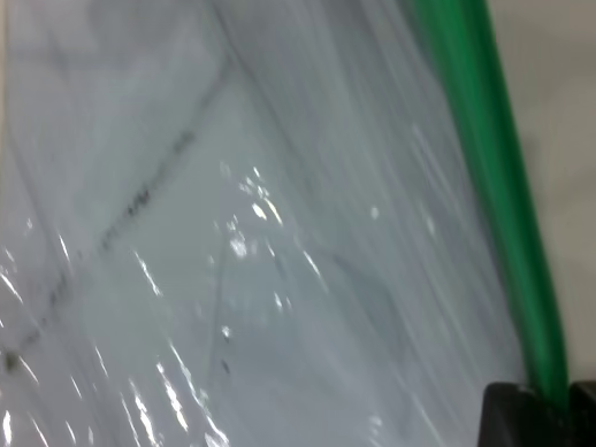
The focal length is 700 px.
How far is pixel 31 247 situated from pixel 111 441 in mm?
78

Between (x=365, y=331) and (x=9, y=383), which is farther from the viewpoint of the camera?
(x=9, y=383)

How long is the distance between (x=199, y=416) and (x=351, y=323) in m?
0.061

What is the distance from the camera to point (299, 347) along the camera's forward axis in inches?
8.68

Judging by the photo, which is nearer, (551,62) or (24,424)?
(551,62)

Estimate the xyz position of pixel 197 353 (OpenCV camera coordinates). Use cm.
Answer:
(-3.4, 4.4, 23.4)

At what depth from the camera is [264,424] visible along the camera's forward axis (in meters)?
0.220

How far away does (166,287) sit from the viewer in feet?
0.789

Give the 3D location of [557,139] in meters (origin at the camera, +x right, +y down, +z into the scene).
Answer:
(0.074, -0.024, 0.205)

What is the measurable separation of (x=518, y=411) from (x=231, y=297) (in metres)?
0.129

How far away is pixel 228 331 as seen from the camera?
0.231 metres

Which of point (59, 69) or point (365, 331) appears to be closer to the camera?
point (365, 331)

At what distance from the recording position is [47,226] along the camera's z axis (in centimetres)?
25.8

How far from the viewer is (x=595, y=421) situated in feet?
0.363

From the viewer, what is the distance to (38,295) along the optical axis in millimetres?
252

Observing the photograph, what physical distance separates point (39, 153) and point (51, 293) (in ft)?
0.179

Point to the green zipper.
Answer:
(493, 177)

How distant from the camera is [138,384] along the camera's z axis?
9.42 inches
